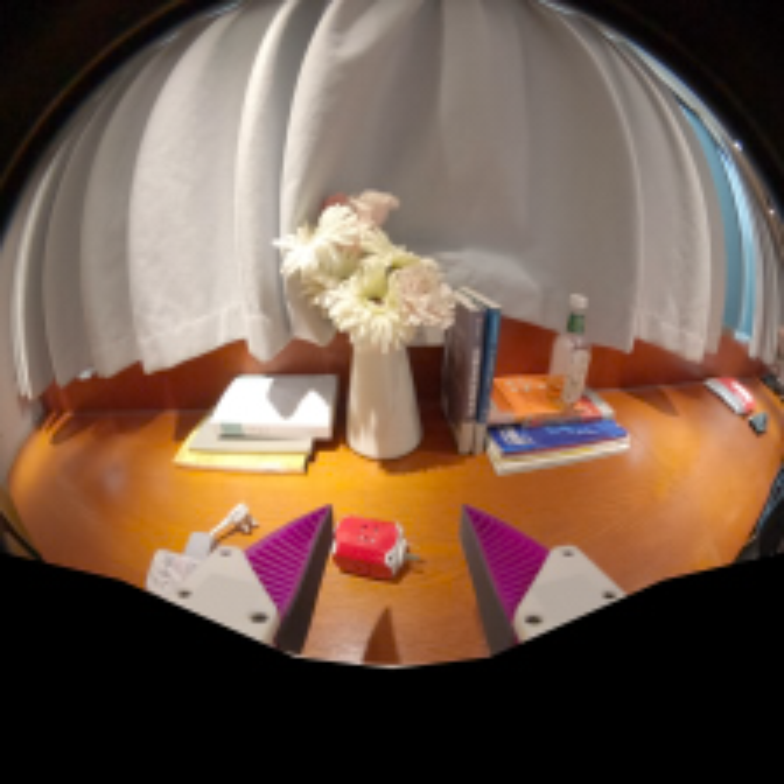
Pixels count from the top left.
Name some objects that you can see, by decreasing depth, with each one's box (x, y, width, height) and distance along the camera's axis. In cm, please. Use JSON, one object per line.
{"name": "orange book", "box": [490, 374, 126, 53], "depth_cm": 52.8}
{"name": "white book", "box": [210, 374, 126, 67], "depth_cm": 51.0}
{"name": "white book", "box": [189, 416, 123, 39], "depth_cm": 48.9}
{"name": "blue book", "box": [486, 420, 140, 35], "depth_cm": 47.1}
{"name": "white vase", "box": [346, 346, 74, 112], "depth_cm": 45.8}
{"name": "yellow book", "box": [175, 434, 133, 38], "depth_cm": 45.4}
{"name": "glass bottle", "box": [546, 294, 46, 112], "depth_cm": 44.7}
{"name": "blue book", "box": [462, 287, 38, 168], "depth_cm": 37.8}
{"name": "white flower", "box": [360, 228, 60, 42], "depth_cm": 35.3}
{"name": "white flower", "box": [392, 259, 63, 70], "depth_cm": 33.1}
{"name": "white flower", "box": [273, 206, 91, 74], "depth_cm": 32.4}
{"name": "white flower", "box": [329, 259, 84, 95], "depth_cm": 32.4}
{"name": "white charger cable", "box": [186, 504, 73, 56], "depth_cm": 28.8}
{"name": "red cylindrical object", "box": [332, 514, 74, 67], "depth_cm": 28.5}

